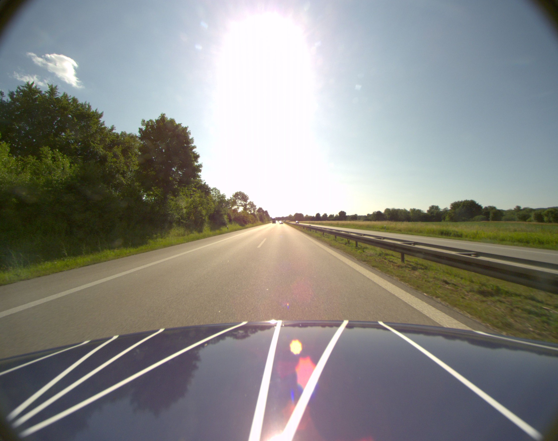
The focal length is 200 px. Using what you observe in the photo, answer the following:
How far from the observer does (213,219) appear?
122 ft

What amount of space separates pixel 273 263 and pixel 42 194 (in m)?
12.8

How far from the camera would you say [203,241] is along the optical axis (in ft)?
56.0

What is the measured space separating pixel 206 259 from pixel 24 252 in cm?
816

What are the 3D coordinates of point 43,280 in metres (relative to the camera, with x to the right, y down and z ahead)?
(-7.61, 1.85, 6.30)

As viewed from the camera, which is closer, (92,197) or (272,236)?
(92,197)

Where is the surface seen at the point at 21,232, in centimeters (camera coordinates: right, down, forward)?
(-1199, 47, 910)

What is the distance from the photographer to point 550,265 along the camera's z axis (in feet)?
24.7

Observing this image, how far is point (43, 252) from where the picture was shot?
9.45 m

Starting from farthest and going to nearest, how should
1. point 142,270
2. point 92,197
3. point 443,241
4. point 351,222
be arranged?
1. point 351,222
2. point 443,241
3. point 92,197
4. point 142,270

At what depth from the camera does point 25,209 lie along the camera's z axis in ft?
31.5

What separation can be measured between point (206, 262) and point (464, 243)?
1973cm

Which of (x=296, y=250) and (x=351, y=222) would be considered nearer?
(x=296, y=250)

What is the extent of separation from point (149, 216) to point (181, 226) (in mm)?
5314

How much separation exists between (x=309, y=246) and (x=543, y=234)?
23238mm

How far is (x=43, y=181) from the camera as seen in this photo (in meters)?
13.0

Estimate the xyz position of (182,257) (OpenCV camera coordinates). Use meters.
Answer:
(-4.84, 1.70, 9.67)

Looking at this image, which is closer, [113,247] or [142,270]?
[142,270]

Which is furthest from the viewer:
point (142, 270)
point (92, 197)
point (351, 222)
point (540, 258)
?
point (351, 222)

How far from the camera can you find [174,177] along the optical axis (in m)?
21.3

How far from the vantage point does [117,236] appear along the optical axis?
1423 cm

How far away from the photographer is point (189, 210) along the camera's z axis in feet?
97.3

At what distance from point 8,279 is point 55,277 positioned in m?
1.01
